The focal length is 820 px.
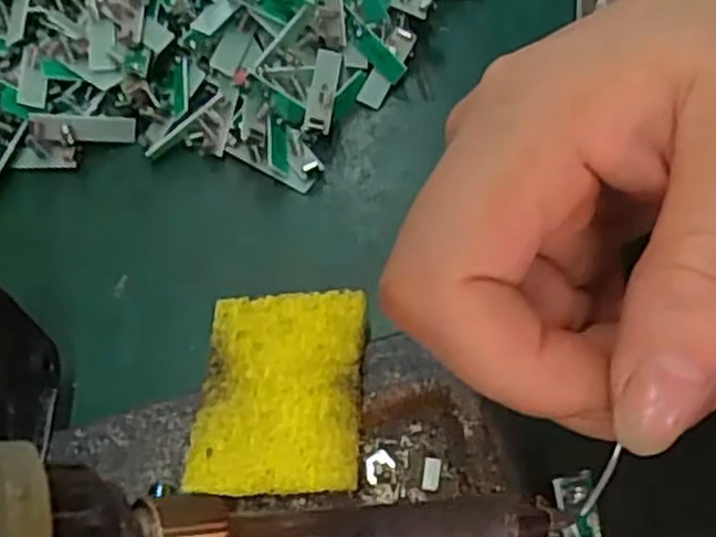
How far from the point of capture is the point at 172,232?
0.877ft

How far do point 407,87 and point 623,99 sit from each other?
15.8 cm

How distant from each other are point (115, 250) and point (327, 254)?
67 mm

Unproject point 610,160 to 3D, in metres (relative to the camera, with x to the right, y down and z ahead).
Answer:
(0.044, -0.019, 0.138)

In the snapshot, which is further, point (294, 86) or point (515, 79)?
point (294, 86)

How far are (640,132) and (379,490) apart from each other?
4.58 inches

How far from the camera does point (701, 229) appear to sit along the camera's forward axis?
126mm

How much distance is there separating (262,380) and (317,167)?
0.080 m

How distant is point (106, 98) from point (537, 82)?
18.4cm

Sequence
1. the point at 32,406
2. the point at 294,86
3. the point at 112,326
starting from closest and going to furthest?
1. the point at 32,406
2. the point at 112,326
3. the point at 294,86

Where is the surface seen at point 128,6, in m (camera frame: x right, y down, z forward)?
(-0.072, -0.084, 0.269)

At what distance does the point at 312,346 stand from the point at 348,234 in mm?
51

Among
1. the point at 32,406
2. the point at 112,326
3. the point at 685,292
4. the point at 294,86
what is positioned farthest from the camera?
the point at 294,86

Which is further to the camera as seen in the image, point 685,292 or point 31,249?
point 31,249

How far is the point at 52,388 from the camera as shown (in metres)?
0.226

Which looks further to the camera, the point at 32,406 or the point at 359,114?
the point at 359,114

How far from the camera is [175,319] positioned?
251 mm

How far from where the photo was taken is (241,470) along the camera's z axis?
20.1 cm

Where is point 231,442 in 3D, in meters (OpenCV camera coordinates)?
(-0.030, 0.043, 0.206)

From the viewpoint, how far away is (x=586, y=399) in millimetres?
132

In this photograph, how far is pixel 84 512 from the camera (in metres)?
0.076

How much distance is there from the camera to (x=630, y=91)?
5.27 inches

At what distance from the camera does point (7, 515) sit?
7.1cm
